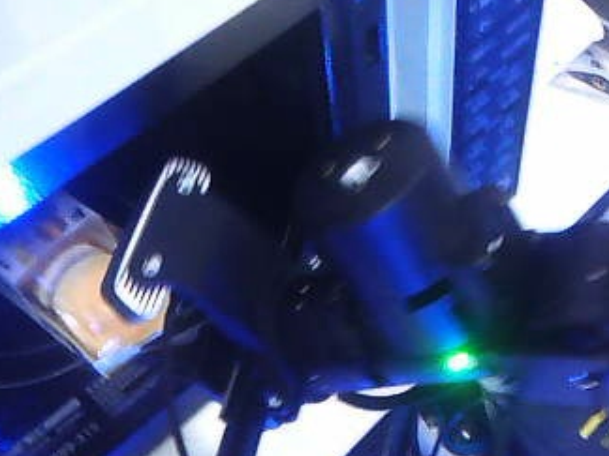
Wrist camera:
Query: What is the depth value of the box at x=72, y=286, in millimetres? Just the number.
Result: 467
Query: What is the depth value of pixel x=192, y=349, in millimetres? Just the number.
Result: 423
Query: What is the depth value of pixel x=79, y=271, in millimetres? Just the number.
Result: 471
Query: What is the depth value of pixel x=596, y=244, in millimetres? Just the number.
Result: 306
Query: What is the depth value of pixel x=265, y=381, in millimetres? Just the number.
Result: 390
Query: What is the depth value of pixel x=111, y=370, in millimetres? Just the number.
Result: 497
